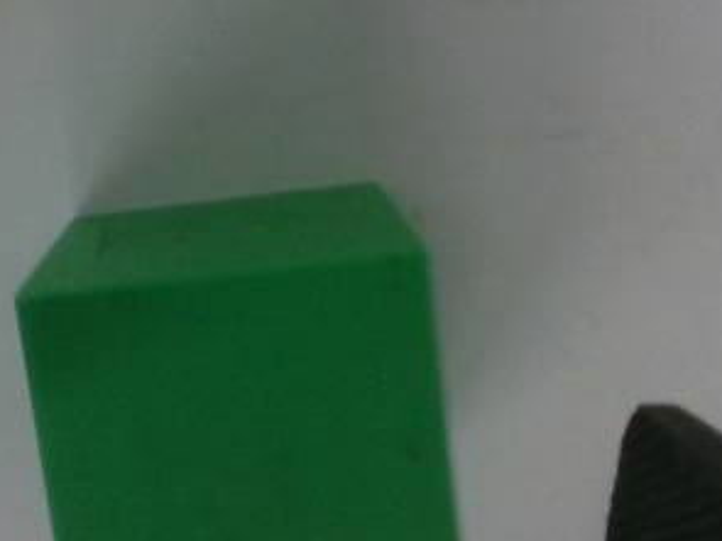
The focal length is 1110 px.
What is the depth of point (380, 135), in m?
0.173
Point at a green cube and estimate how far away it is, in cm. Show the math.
Position in the image: (228, 317)
Edge pixels: (43, 451), (442, 406)
Apparent size = √((442 - 43)² + (451 - 406)²) = 402 px
Actual size ≈ 4.8 cm
Depth = focal length × actual size / apparent size = 1110 × 4.8 / 402 = 13.3 cm
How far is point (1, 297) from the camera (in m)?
0.178
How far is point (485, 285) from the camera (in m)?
0.178
